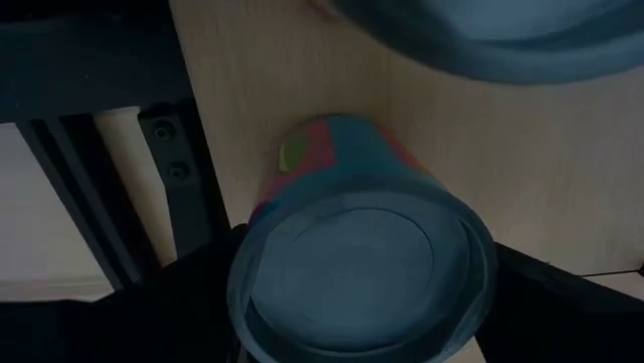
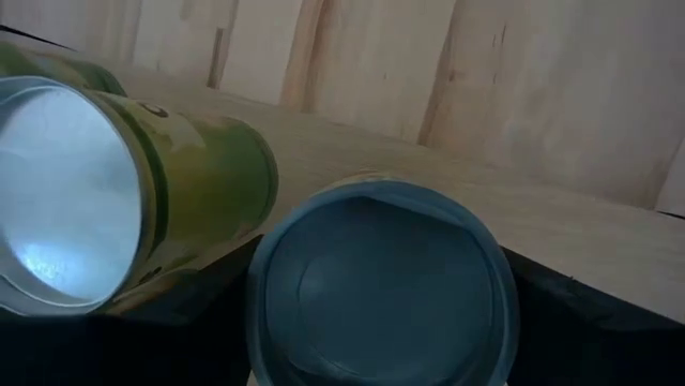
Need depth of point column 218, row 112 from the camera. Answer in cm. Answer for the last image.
18.8 cm
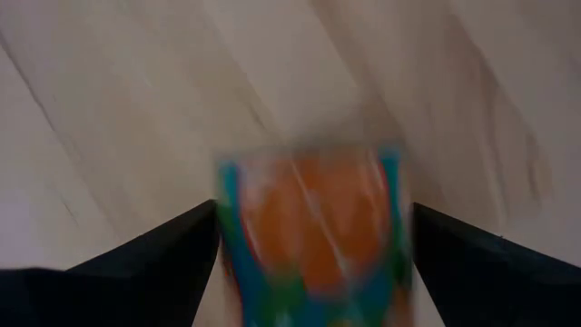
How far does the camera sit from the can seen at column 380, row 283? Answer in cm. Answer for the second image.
8.9 cm
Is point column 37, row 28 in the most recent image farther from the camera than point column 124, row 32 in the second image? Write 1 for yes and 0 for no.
0
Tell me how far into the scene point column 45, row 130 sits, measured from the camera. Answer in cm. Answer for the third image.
14.1 cm
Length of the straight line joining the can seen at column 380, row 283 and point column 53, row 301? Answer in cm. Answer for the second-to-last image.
9.5 cm
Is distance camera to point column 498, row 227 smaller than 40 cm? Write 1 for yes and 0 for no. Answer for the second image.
1
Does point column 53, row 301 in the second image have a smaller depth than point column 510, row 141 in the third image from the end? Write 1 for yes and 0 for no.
1
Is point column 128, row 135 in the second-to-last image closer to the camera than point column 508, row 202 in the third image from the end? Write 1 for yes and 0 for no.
1
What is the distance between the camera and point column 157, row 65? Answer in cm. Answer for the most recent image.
13.7 cm
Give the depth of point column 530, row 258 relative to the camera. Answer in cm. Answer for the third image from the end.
8.0 cm
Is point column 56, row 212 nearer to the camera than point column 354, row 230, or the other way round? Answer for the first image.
point column 354, row 230
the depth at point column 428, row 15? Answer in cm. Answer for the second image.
20.8 cm
